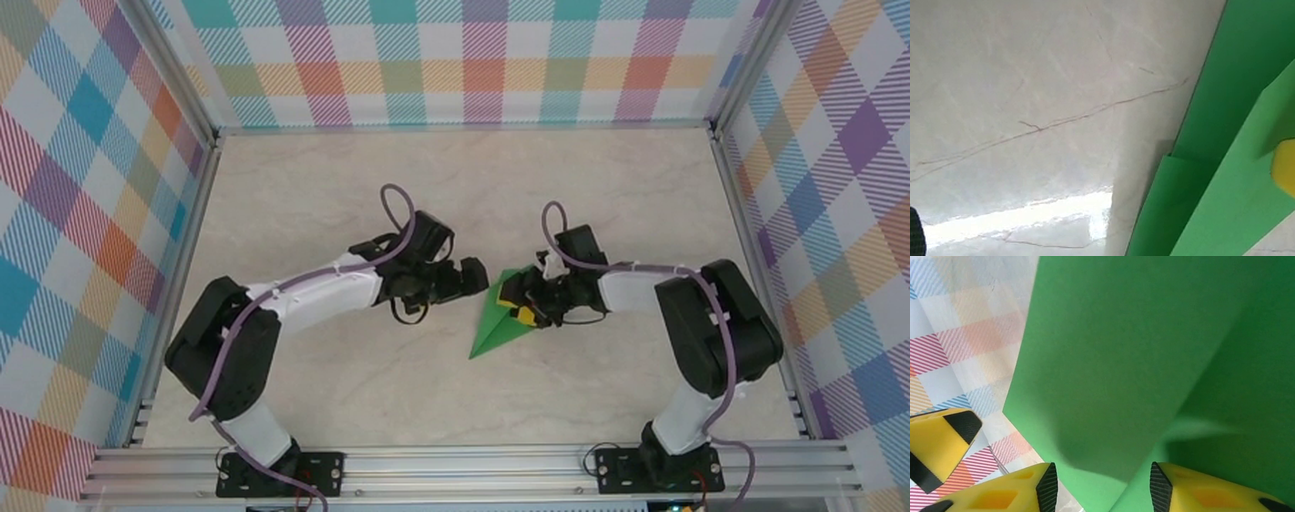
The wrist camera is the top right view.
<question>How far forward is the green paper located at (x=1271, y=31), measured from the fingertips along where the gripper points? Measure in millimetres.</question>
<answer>101 mm.</answer>
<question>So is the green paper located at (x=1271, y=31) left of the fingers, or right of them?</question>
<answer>Right.</answer>
